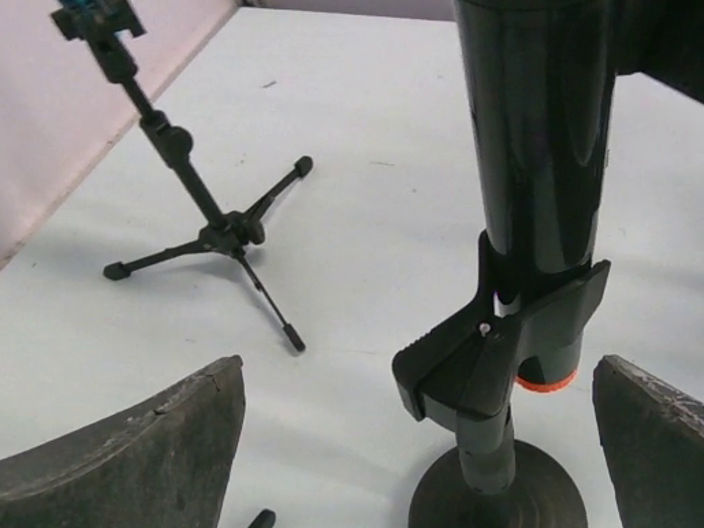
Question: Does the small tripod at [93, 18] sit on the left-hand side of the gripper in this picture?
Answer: Yes.

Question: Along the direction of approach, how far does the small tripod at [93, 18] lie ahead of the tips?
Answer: Around 26.8 centimeters.

